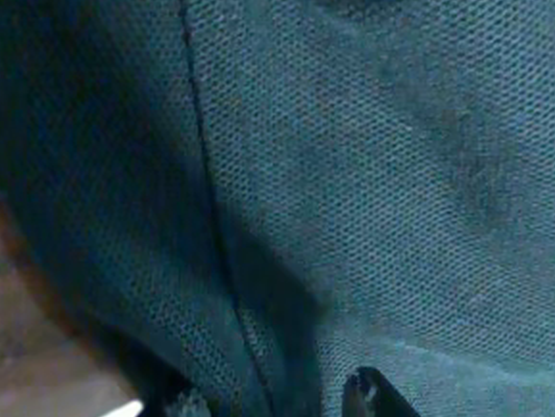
Query: what is distance between the point at (156, 364) and the point at (6, 114)
(in millimetres)
Result: 43 mm
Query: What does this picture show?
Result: It shows a close-up of dark blue-green textured fabric with a seam running down it.
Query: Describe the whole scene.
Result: A teal, finely textured cloth fills most of the view, with a thin dark seam running down its left half and soft folds and shadows across it. A blurry brownish surface shows at the lower left. Small dark shapes poke in along the bottom edge, with a bit of something white near the lower left.
Query: how far the shirt located at (427, 122) from the point at (404, 387)
(in millimetres)
Result: 48 mm
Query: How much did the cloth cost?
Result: Can't tell from the photo.
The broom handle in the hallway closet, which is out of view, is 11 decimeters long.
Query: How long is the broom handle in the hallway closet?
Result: The broom handle is 11 decimeters long.
Query: distance from the point at (390, 175) to the point at (300, 331)? (in millimetres)
Result: 28 mm
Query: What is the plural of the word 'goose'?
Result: The plural of 'goose' is 'geese'.
